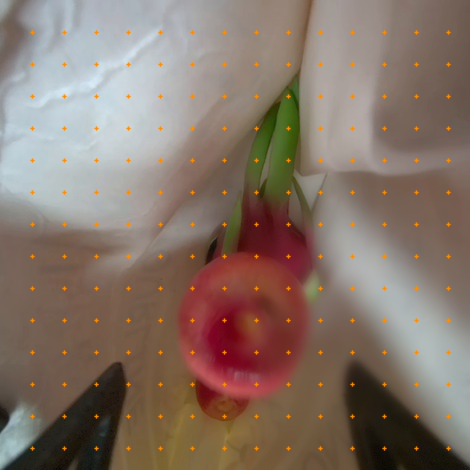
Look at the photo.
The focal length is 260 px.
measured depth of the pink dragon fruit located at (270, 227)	19 cm.
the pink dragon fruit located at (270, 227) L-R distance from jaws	Right: 3 cm.
